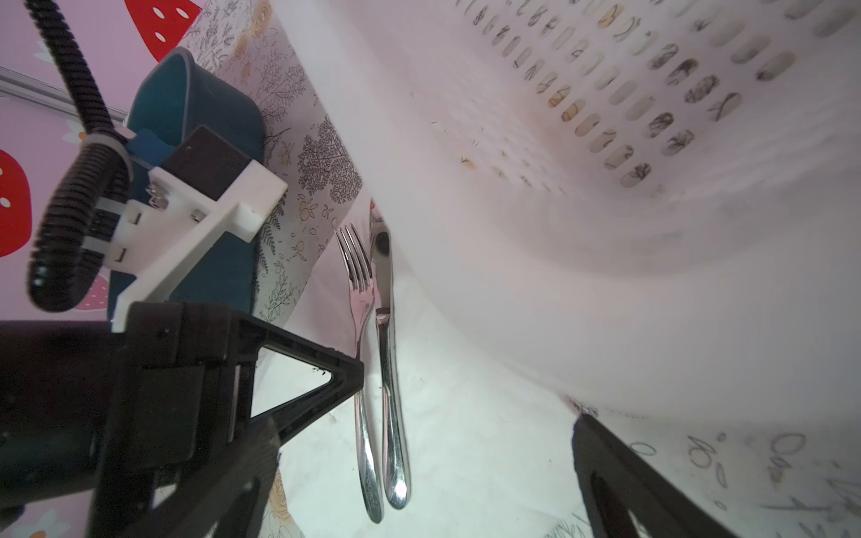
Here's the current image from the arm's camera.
After spinning the image half a turn, is the white perforated basket @ [606, 140] on the right-hand side?
[1] no
[2] yes

1

Counting everything to the gripper's left as seen by the camera, is the fork @ [359, 326] one of the things counted?
[1] yes
[2] no

1

